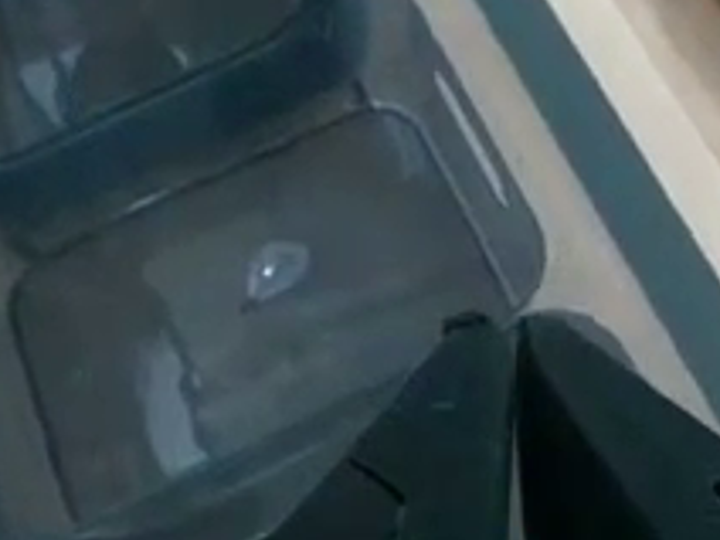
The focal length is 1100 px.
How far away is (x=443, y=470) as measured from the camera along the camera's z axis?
0.074 m

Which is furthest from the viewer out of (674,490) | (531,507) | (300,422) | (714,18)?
(714,18)

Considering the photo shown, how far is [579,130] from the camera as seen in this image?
425mm

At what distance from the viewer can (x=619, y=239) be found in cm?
40.7

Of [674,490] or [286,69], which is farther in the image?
[286,69]

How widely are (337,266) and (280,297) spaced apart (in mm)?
24

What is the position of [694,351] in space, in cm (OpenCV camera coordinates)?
(11.8, 2.8, 38.8)

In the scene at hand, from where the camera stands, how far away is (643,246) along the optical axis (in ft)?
1.326

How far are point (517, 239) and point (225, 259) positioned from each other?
0.111 metres

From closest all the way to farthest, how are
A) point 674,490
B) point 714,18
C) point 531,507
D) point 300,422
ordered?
point 674,490
point 531,507
point 300,422
point 714,18

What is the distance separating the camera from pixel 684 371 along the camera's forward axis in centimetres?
38.7

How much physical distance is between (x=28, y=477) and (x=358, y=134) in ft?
0.578

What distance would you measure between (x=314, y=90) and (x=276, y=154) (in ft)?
0.098

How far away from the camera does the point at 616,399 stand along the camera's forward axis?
0.280 feet

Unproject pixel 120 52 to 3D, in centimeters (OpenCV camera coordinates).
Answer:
(-10.1, -9.3, 47.1)

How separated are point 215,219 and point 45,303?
7.2 cm

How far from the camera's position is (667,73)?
426 millimetres

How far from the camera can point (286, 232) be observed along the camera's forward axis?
42.8 cm

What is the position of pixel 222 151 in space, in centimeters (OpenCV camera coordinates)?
(-5.4, -4.8, 43.9)

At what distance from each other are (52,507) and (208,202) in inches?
4.93

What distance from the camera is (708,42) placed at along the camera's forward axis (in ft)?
1.403

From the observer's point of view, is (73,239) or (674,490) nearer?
(674,490)
